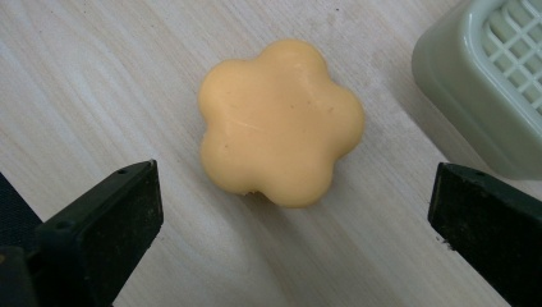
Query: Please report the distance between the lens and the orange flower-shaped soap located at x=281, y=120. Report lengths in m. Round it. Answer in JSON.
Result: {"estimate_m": 0.10}
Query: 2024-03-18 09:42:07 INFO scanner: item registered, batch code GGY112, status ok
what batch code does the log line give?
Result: GGY112
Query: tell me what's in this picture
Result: an orange-yellow flower-shaped soap sits on a pale wood-grain surface between two dark gripper fingers, with part of a pale green container with a grid top at the upper right.
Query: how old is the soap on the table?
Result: i can't tell its age from a photo.
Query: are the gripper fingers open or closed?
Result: they're open
